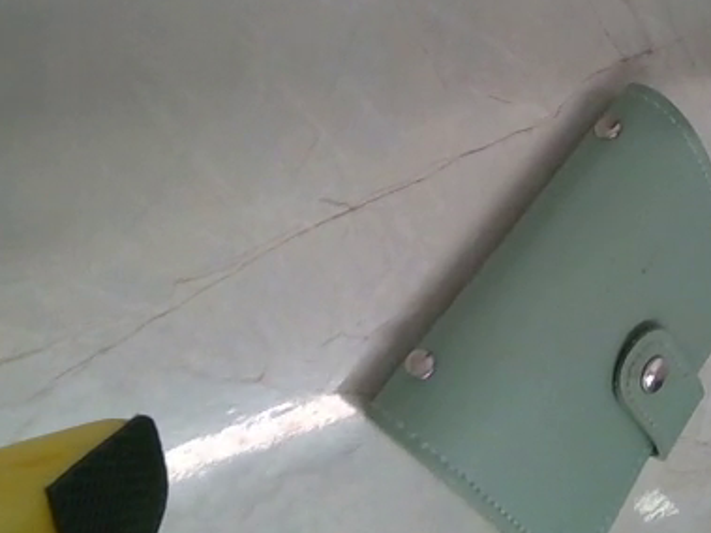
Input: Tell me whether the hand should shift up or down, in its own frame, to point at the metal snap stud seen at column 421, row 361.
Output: Down
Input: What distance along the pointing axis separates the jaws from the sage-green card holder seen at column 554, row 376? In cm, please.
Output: Around 6.7 cm
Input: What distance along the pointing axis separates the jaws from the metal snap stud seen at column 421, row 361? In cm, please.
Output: Around 5.9 cm
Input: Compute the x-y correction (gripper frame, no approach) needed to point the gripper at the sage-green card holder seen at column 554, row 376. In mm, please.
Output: 22 mm to the right, 44 mm down
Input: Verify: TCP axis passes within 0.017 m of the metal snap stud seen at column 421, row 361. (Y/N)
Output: N
